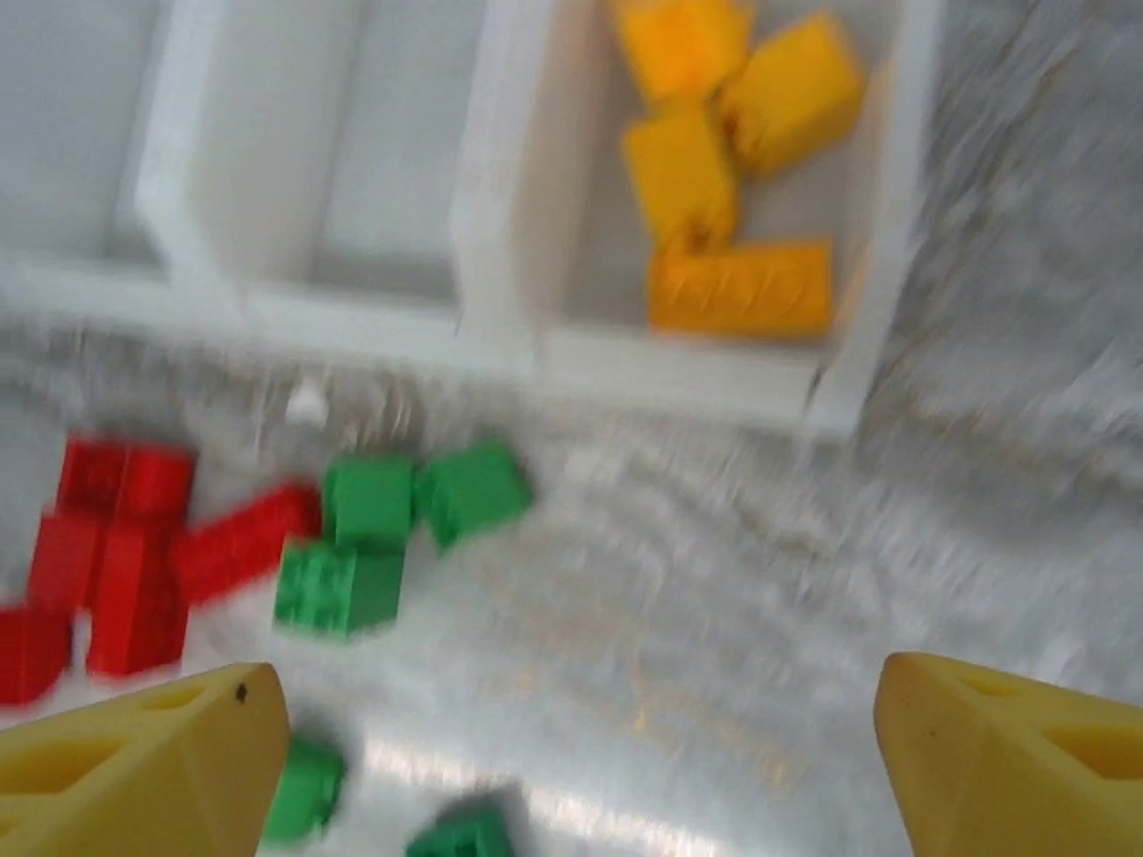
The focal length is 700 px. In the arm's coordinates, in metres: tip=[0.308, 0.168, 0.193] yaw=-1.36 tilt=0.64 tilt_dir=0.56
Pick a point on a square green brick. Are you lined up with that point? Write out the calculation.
Square green brick: pixel (367, 491)
Spot straight below the gripper: (696, 592)
Error right in the picture ≈ -0.122 m
Error up in the picture ≈ 0.040 m
Picture right, in the arm's axes = (cos(yaw), sin(yaw)) = (cos(-1.36), sin(-1.36)) = (0.209, -0.978)
Picture up, in the arm's axes = (-sin(yaw), cos(yaw)) = (0.978, 0.209)
Move = error right × picture right + error up × picture up = -0.122 × (0.209, -0.978) + 0.040 × (0.978, 0.209) = (0.014, 0.128) m
New position = tip + move = (0.308, 0.168) + (0.014, 0.128) = (0.322, 0.296) m
Length of the move = √(0.014² + 0.128²) = 0.129 m
Lined up (within 0.02 m)? 0.129 ≥ 0.02, so no
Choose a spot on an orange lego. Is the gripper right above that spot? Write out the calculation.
Orange lego: pixel (756, 290)
Spot straight below the gripper: (696, 592)
Error right in the picture ≈ 0.028 m
Error up in the picture ≈ 0.107 m
Picture right, in the arm's axes = (cos(yaw), sin(yaw)) = (cos(-1.36), sin(-1.36)) = (0.209, -0.978)
Picture up, in the arm's axes = (-sin(yaw), cos(yaw)) = (0.978, 0.209)
Move = error right × picture right + error up × picture up = 0.028 × (0.209, -0.978) + 0.107 × (0.978, 0.209) = (0.110, -0.005) m
New position = tip + move = (0.308, 0.168) + (0.110, -0.005) = (0.418, 0.163) m
Length of the move = √(0.110² + (-0.005)²) = 0.110 m
Lined up (within 0.02 m)? 0.110 ≥ 0.02, so no
